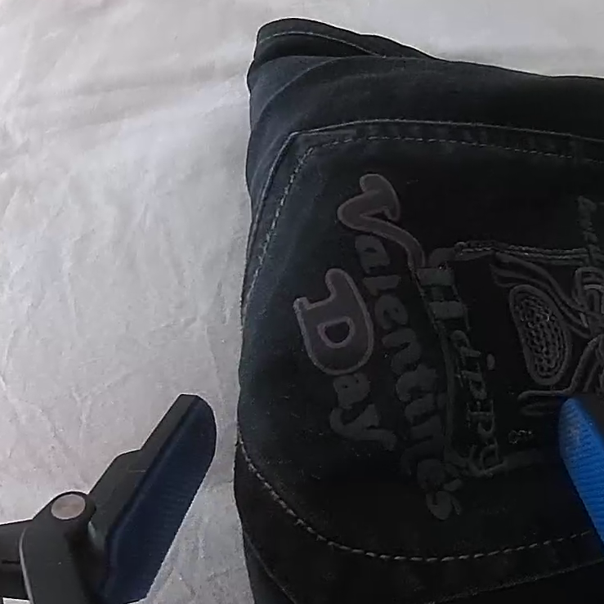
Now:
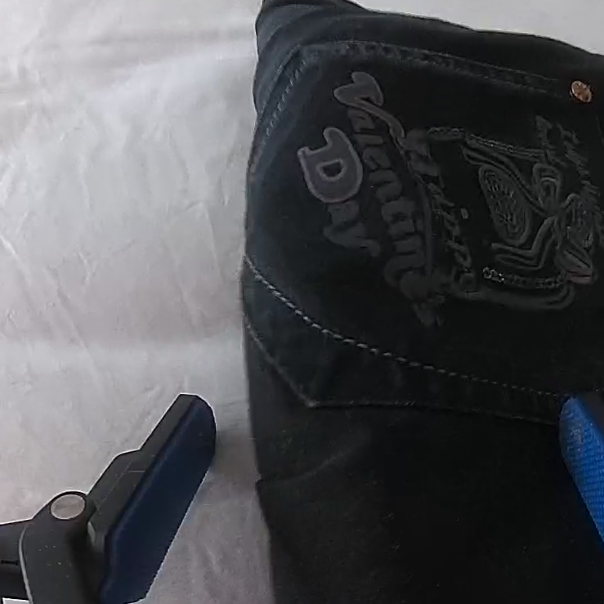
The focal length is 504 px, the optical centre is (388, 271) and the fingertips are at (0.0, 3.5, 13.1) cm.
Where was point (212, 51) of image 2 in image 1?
[207, 97]
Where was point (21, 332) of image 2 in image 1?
[27, 475]
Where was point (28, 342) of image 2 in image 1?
[35, 486]
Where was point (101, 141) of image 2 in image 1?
[87, 231]
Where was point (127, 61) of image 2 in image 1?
[113, 116]
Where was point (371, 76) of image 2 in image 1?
[384, 178]
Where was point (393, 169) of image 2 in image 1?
[411, 324]
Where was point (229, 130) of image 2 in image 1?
[228, 213]
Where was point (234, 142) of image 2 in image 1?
[235, 231]
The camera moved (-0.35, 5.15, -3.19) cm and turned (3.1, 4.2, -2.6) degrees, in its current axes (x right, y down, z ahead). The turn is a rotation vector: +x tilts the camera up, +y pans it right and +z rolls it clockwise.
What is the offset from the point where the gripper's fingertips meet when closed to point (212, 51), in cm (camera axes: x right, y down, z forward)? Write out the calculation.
Same point in image 1: (207, 97)
Lens distortion: too large to triangulate
Depth by eye ≈ 27.6 cm
Right of the camera ≈ -10.8 cm
Down from the camera ≈ -13.5 cm
Offset = (right, down, depth) − fingertips = (-10.8, -13.5, 27.6) − (0.0, 3.5, 13.1) = (-10.8, -17.0, 14.5) cm
If I closed now, would that point be between the fingertips? no
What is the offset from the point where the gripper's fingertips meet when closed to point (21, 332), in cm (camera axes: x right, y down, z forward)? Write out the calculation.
Same point in image 1: (27, 475)
Lens distortion: too large to triangulate
Depth by eye ≈ 15.2 cm
Right of the camera ≈ -13.8 cm
Down from the camera ≈ 2.3 cm
Offset = (right, down, depth) − fingertips = (-13.8, 2.3, 15.2) − (0.0, 3.5, 13.1) = (-13.8, -1.2, 2.1) cm
If I closed now, would that point be between the fingertips? no
